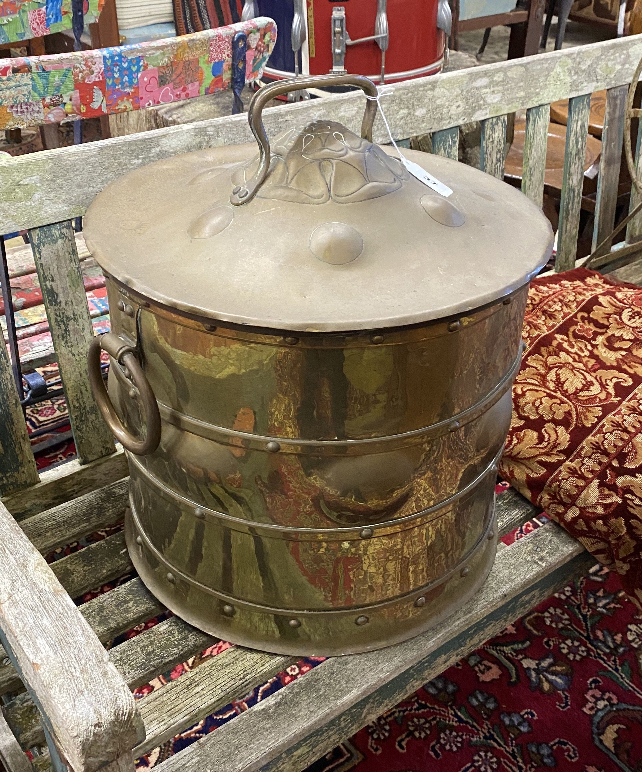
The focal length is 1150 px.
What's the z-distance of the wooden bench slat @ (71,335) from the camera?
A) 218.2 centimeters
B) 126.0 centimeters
B) 126.0 centimeters
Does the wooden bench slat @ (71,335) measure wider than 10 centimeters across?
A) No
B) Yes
A) No
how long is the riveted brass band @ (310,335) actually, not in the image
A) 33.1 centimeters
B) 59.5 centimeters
A) 33.1 centimeters
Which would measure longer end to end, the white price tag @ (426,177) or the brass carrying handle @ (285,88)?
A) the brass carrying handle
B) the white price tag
A) the brass carrying handle
